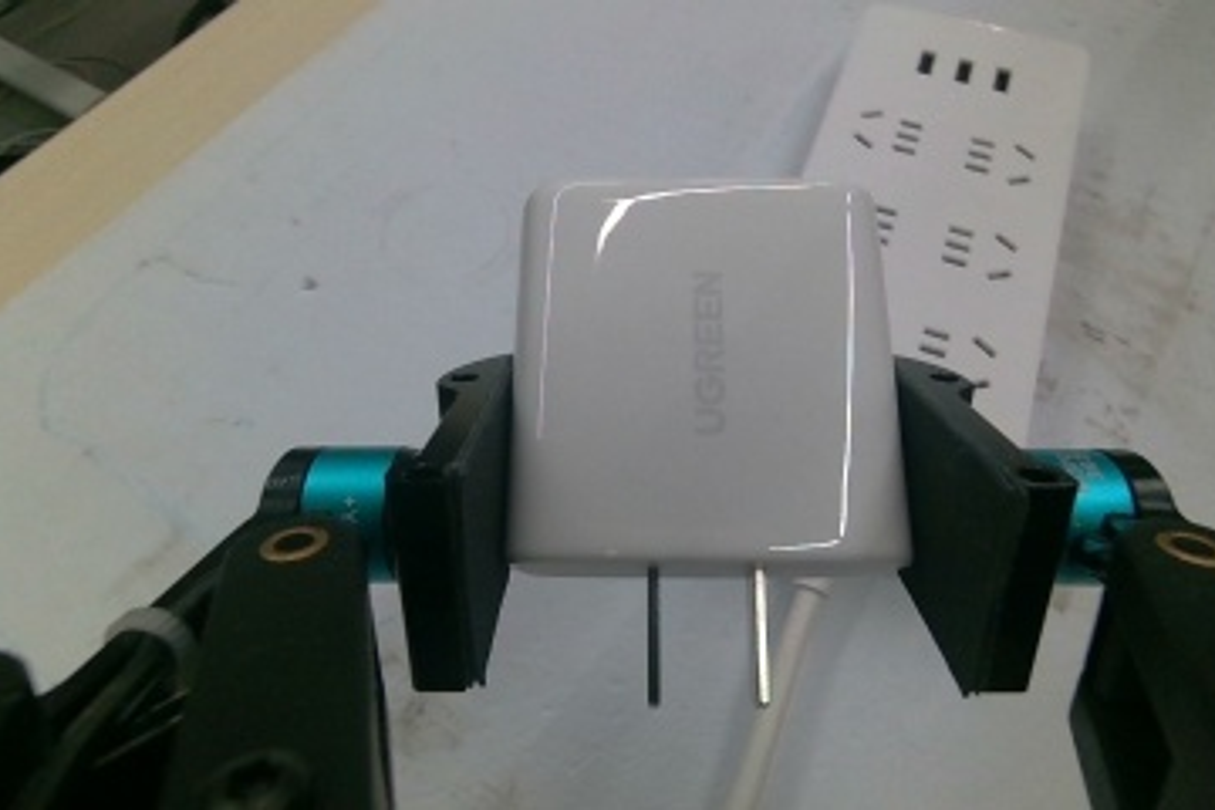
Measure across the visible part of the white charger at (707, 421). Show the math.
Physical size: about 4.9 cm
Endpoints: (514, 421), (896, 421)
Size in pixels = 896 - 514 = 382 px
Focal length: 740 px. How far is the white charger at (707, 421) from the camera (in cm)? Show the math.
Depth = focal length * physical size / size in pixels = 740 * 4.9 / 382 = 9.5 cm
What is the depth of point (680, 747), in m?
0.200
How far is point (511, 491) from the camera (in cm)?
9.5
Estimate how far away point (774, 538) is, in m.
0.090
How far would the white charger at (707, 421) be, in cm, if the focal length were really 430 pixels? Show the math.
Depth = focal length * physical size / size in pixels = 430 * 4.9 / 382 = 5.5 cm
